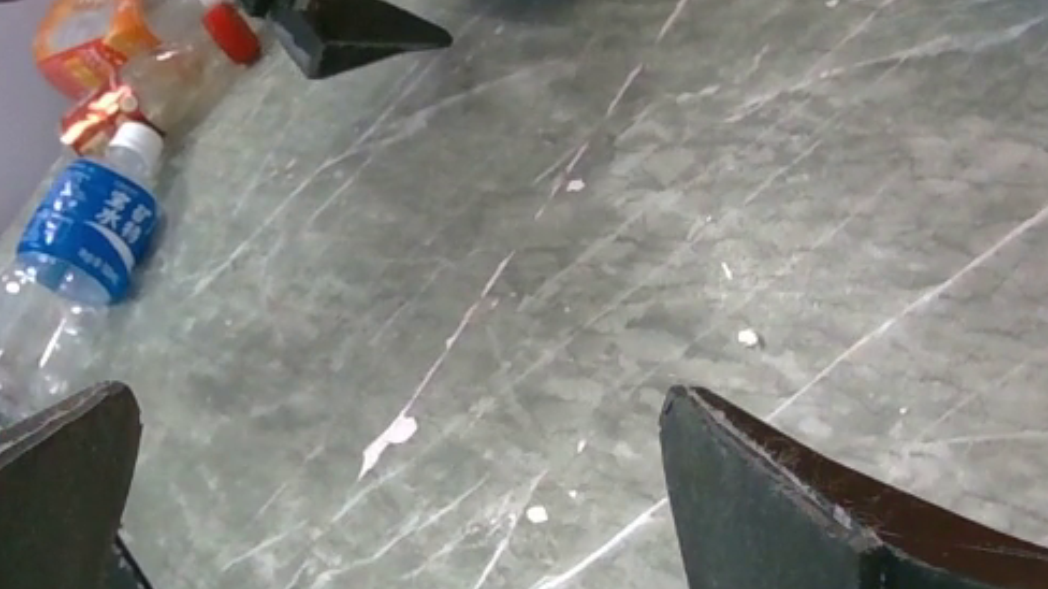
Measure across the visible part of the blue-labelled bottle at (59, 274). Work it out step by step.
Actual size ~ 6.5 cm
Edges: (15, 253), (118, 302)
Apparent size = sqrt((118 - 15)**2 + (302 - 253)**2) = 114 px
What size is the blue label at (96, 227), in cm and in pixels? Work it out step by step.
Actual size ~ 6.5 cm
Edges: (43, 202), (144, 250)
Apparent size = sqrt((144 - 43)**2 + (250 - 202)**2) = 112 px
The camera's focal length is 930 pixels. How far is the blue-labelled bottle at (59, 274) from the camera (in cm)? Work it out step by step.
Depth = focal length * actual size / apparent size = 930 * 6.5 / 114 = 53.0 cm
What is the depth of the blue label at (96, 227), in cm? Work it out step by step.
Depth = focal length * actual size / apparent size = 930 * 6.5 / 112 = 54.0 cm
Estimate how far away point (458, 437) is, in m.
0.367
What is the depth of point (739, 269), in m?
0.327
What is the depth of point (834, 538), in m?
0.085
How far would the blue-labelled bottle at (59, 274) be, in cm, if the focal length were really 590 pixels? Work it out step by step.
Depth = focal length * actual size / apparent size = 590 * 6.5 / 114 = 33.6 cm
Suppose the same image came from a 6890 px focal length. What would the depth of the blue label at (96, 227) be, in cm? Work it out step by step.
Depth = focal length * actual size / apparent size = 6890 * 6.5 / 112 = 399.9 cm
